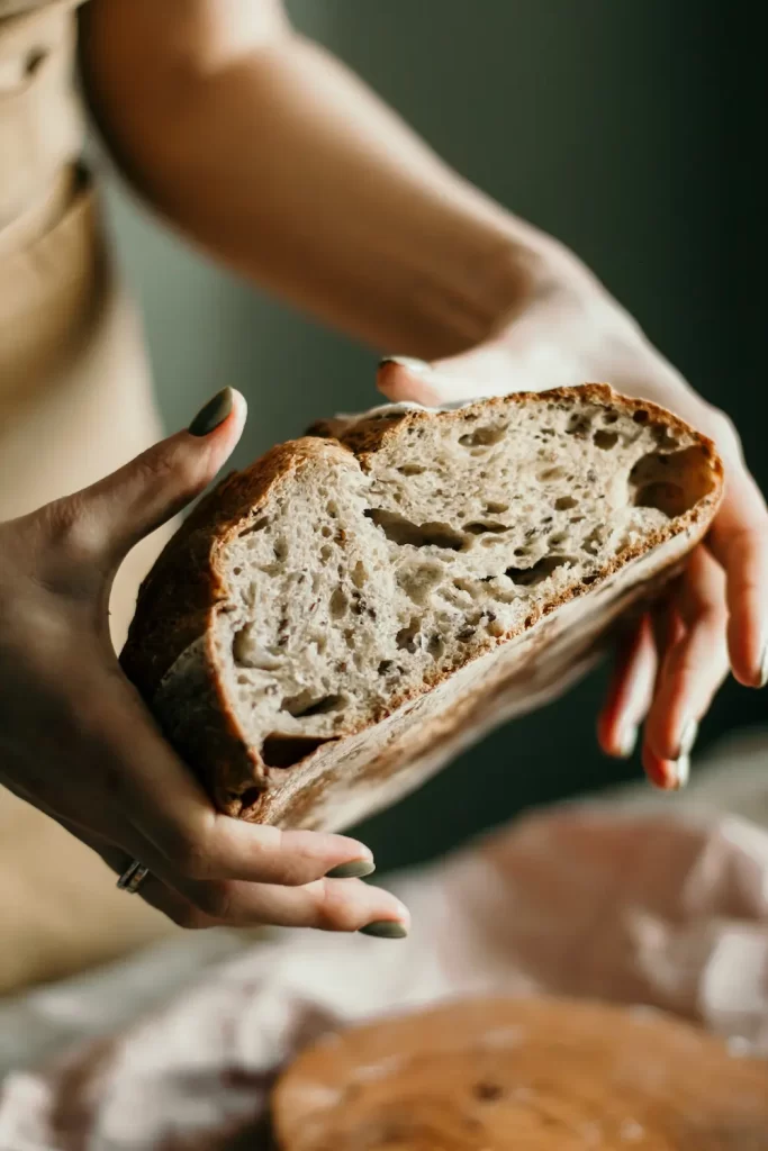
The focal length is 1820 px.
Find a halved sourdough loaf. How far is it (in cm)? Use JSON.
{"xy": [408, 591], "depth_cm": 57.5}
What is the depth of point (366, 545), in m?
0.570
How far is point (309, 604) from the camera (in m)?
0.558
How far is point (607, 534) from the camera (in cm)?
61.5
